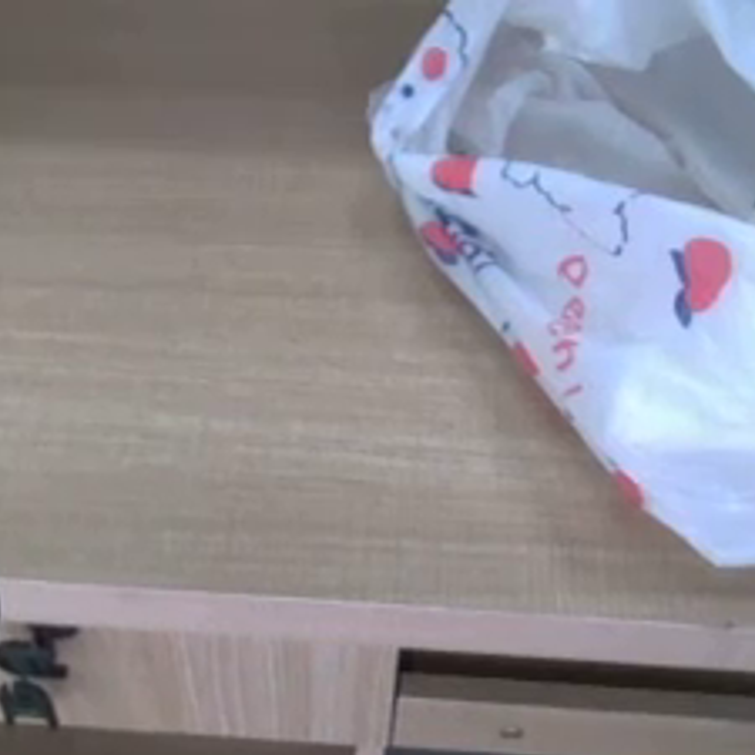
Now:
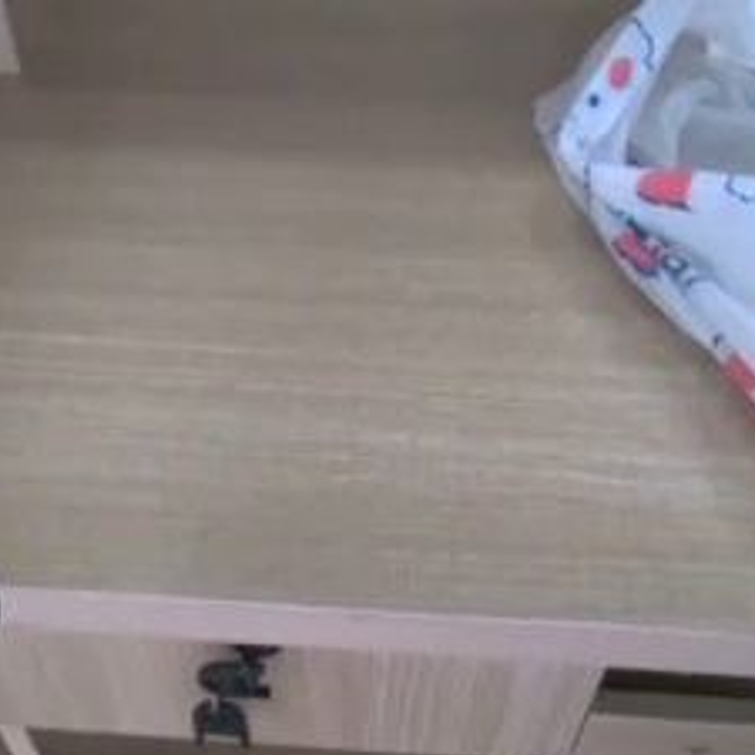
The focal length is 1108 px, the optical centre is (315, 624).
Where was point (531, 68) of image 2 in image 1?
[375, 61]
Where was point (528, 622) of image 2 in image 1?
[296, 600]
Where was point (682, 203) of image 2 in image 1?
[468, 189]
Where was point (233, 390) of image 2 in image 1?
[34, 375]
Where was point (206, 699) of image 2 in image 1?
[5, 680]
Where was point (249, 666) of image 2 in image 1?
[40, 645]
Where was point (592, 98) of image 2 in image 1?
[405, 89]
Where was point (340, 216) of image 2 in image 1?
[164, 206]
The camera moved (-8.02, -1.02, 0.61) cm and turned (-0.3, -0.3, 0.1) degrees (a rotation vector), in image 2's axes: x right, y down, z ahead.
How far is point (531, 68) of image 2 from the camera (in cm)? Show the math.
Same point in image 1: (375, 61)
Lens distortion: small
With the camera's turn undone = (375, 61) rotated by (0.3, 0.3, -0.1) degrees = (380, 53)
Disparity in x = 380 - 531 = -151 px
Pixels from centre = 380 - 315 = 65 px
Depth = (focal length * move right - pixels from centre * move ahead) / disparity = (1108 * (-8.02) - 65 * 0.61) / (-151) = (-8886.16 - 39.65) / (-151) = -8925.81 / (-151) = 59.1 cm
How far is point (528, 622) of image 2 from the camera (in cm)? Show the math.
Same point in image 1: (296, 600)
Lens distortion: small
With the camera's turn undone = (296, 600) rotated by (0.3, 0.3, -0.1) degrees = (302, 594)
Disparity in x = 302 - 528 = -226 px
Pixels from centre = 302 - 315 = -13 px
Depth = (focal length * move right - pixels from centre * move ahead) / disparity = (1108 * (-8.02) - (-13) * 0.61) / (-226) = (-8886.16 - (-7.93)) / (-226) = -8878.23 / (-226) = 39.3 cm
